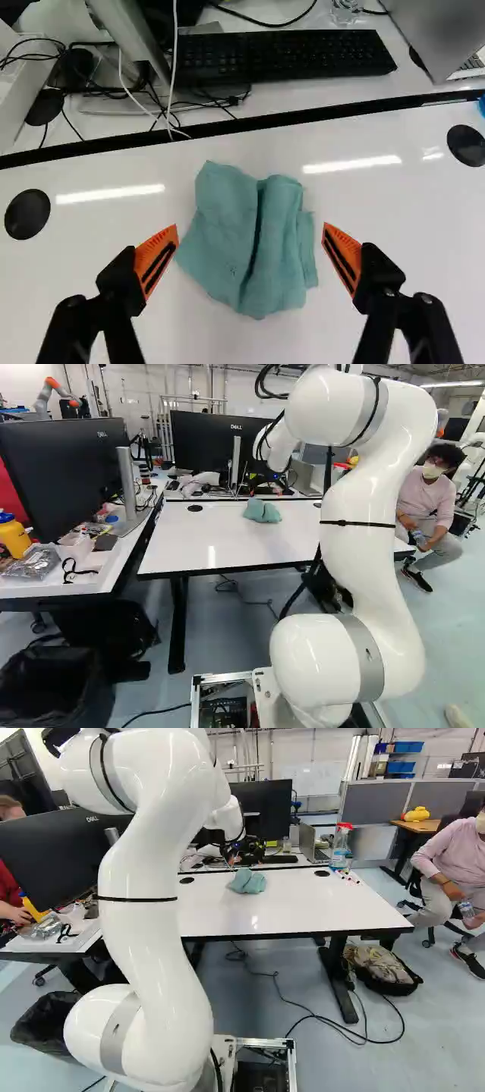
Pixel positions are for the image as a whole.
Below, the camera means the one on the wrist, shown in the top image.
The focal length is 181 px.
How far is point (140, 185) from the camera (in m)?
0.32
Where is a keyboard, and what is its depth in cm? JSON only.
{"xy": [279, 53], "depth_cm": 35.2}
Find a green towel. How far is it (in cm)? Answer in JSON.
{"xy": [254, 240], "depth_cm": 27.2}
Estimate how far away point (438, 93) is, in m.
0.37
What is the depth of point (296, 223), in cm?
29.0
